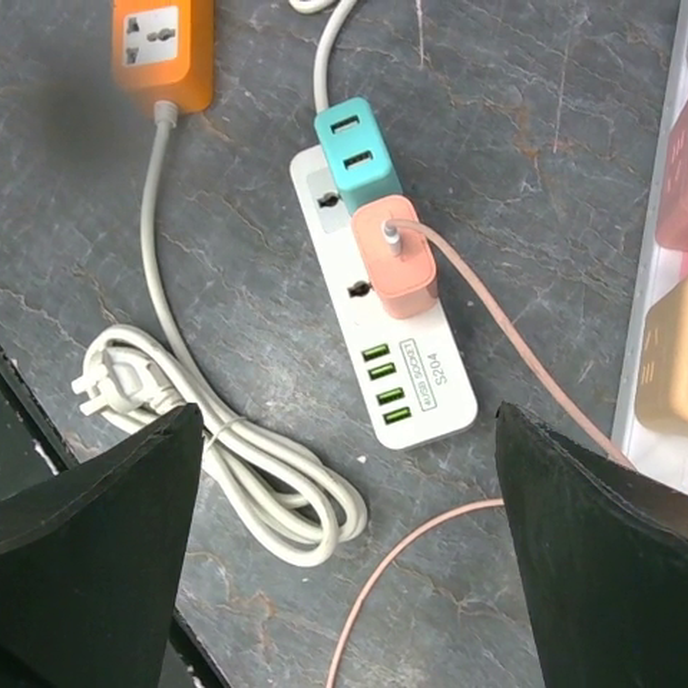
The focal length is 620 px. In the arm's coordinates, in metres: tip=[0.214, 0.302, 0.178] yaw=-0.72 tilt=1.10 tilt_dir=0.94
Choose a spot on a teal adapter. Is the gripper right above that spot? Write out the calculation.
Teal adapter: at (363, 175)
Spot straight below the gripper: (404, 445)
Gap right in the image: about -0.010 m
Gap up in the image: about 0.110 m
Image right, in the arm's axes = (cos(yaw), sin(yaw)) = (cos(-0.72), sin(-0.72)) = (0.752, -0.659)
Image up, in the arm's axes = (-sin(yaw), cos(yaw)) = (0.659, 0.752)
Move = gap right * image right + gap up * image up = -0.010 * (0.752, -0.659) + 0.110 * (0.659, 0.752) = (0.065, 0.089) m
Target = tip + move = (0.214, 0.302) + (0.065, 0.089) = (0.279, 0.391) m
Distance to move = sqrt(0.065^2 + 0.089^2) = 0.110 m
Lined up (within 0.02 m)? 0.110 >= 0.02, so no
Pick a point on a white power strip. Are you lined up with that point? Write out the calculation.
White power strip: at (404, 354)
Spot straight below the gripper: (404, 445)
Gap right in the image: about 0.001 m
Gap up in the image: about 0.042 m
Image right, in the arm's axes = (cos(yaw), sin(yaw)) = (cos(-0.72), sin(-0.72)) = (0.752, -0.659)
Image up, in the arm's axes = (-sin(yaw), cos(yaw)) = (0.659, 0.752)
Move = gap right * image right + gap up * image up = 0.001 * (0.752, -0.659) + 0.042 * (0.659, 0.752) = (0.028, 0.031) m
Target = tip + move = (0.214, 0.302) + (0.028, 0.031) = (0.242, 0.333) m
Distance to move = sqrt(0.028^2 + 0.031^2) = 0.042 m
Lined up (within 0.02 m)? 0.042 >= 0.02, so no
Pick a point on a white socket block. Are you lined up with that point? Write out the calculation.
White socket block: at (152, 27)
Spot straight below the gripper: (404, 445)
Gap right in the image: about -0.136 m
Gap up in the image: about 0.234 m
Image right, in the arm's axes = (cos(yaw), sin(yaw)) = (cos(-0.72), sin(-0.72)) = (0.752, -0.659)
Image up, in the arm's axes = (-sin(yaw), cos(yaw)) = (0.659, 0.752)
Move = gap right * image right + gap up * image up = -0.136 * (0.752, -0.659) + 0.234 * (0.659, 0.752) = (0.052, 0.266) m
Target = tip + move = (0.214, 0.302) + (0.052, 0.266) = (0.266, 0.568) m
Distance to move = sqrt(0.052^2 + 0.266^2) = 0.271 m
Lined up (within 0.02 m)? 0.271 >= 0.02, so no
